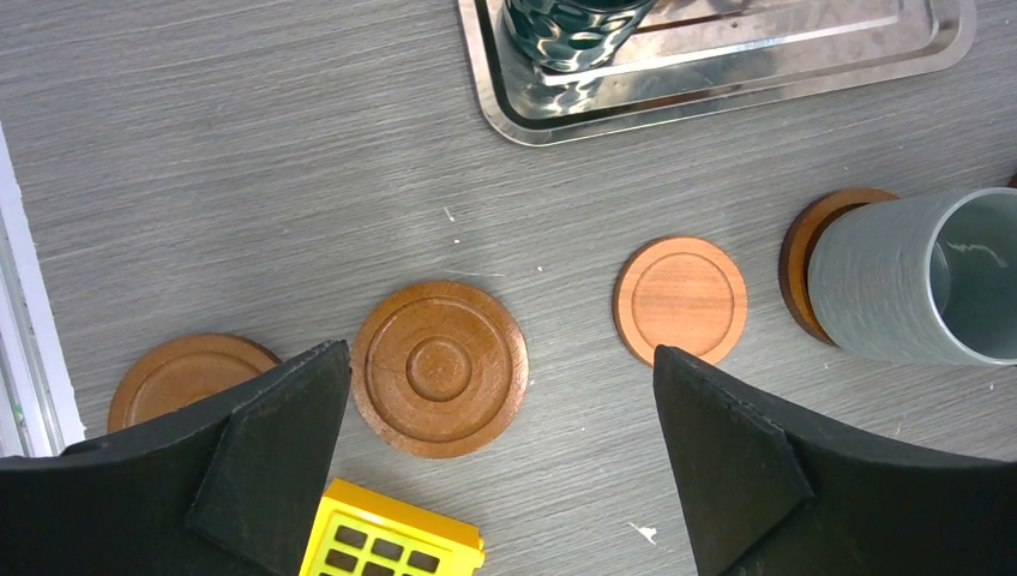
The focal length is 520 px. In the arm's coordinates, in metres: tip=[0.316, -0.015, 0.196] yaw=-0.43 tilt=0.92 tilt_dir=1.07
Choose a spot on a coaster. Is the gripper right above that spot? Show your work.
Coaster: pixel (439, 348)
Going straight down, the gripper lands at: (479, 333)
Offset right in the image ~ -0.024 m
Offset up in the image ~ -0.009 m
Image right, in the arm's axes = (cos(yaw), sin(yaw)) = (cos(-0.43), sin(-0.43)) = (0.909, -0.417)
Image up, in the arm's axes = (-sin(yaw), cos(yaw)) = (0.417, 0.909)
Move = offset right * image right + offset up * image up = -0.024 * (0.909, -0.417) + (-0.009) * (0.417, 0.909) = (-0.026, 0.002) m
Target = tip + move = (0.316, -0.015) + (-0.026, 0.002) = (0.290, -0.013) m
Length of the move = sqrt((-0.026)**2 + 0.002**2) = 0.026 m
Lined up (within 0.02 m)? 0.026 >= 0.02, so no
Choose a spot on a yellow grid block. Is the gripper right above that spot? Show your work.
Yellow grid block: pixel (379, 537)
Going straight down, the gripper lands at: (479, 333)
Offset right in the image ~ -0.057 m
Offset up in the image ~ -0.114 m
Image right, in the arm's axes = (cos(yaw), sin(yaw)) = (cos(-0.43), sin(-0.43)) = (0.909, -0.417)
Image up, in the arm's axes = (-sin(yaw), cos(yaw)) = (0.417, 0.909)
Move = offset right * image right + offset up * image up = -0.057 * (0.909, -0.417) + (-0.114) * (0.417, 0.909) = (-0.099, -0.080) m
Target = tip + move = (0.316, -0.015) + (-0.099, -0.080) = (0.217, -0.095) m
Length of the move = sqrt((-0.099)**2 + (-0.080)**2) = 0.127 m
Lined up (within 0.02 m)? 0.127 >= 0.02, so no
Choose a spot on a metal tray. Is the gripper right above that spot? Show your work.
Metal tray: pixel (715, 57)
Going straight down, the gripper lands at: (479, 333)
Offset right in the image ~ 0.158 m
Offset up in the image ~ 0.184 m
Image right, in the arm's axes = (cos(yaw), sin(yaw)) = (cos(-0.43), sin(-0.43)) = (0.909, -0.417)
Image up, in the arm's axes = (-sin(yaw), cos(yaw)) = (0.417, 0.909)
Move = offset right * image right + offset up * image up = 0.158 * (0.909, -0.417) + 0.184 * (0.417, 0.909) = (0.220, 0.101) m
Target = tip + move = (0.316, -0.015) + (0.220, 0.101) = (0.536, 0.086) m
Length of the move = sqrt(0.220**2 + 0.101**2) = 0.242 m
Lined up (within 0.02 m)? 0.242 >= 0.02, so no
